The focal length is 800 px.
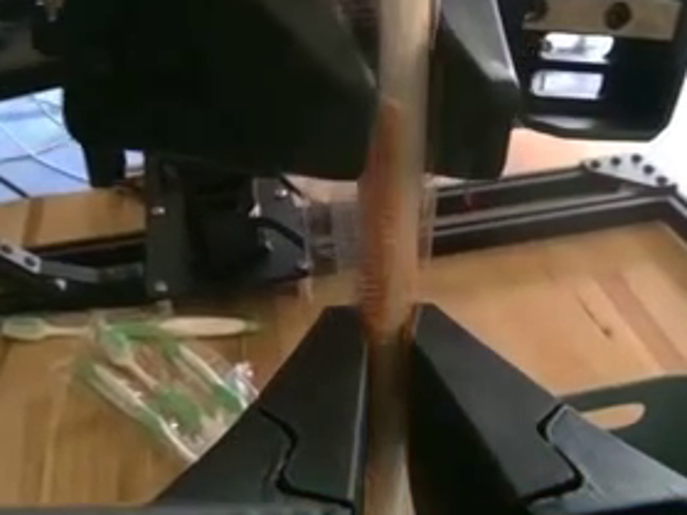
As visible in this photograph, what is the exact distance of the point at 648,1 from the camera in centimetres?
17.2

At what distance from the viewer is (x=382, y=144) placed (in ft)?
0.32

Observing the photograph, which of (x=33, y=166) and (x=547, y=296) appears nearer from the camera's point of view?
(x=547, y=296)

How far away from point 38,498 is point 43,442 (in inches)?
1.69

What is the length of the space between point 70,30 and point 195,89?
28mm

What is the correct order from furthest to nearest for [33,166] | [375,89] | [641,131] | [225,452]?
1. [33,166]
2. [641,131]
3. [375,89]
4. [225,452]

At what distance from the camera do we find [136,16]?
0.13 metres

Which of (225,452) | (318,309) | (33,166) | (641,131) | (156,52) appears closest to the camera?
(225,452)

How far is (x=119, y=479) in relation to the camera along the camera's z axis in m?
0.47

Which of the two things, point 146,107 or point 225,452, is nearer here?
point 225,452

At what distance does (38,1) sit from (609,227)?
584 mm

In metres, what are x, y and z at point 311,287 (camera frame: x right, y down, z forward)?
(-0.025, 0.022, 0.614)

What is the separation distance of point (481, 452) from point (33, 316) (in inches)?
22.36

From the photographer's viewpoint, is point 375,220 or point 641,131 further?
point 641,131

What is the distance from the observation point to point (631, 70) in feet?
0.60

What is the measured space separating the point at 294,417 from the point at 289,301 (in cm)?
52.8

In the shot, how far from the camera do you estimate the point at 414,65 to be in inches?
3.85

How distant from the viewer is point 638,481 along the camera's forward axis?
0.06 meters

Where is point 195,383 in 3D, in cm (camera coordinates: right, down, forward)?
(-9.6, 8.0, 51.8)

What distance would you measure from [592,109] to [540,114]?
14 mm

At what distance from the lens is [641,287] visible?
0.60 metres

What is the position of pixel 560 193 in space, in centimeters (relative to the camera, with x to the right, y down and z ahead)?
(18.6, -5.6, 69.1)

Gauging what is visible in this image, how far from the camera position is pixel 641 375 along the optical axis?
1.739ft
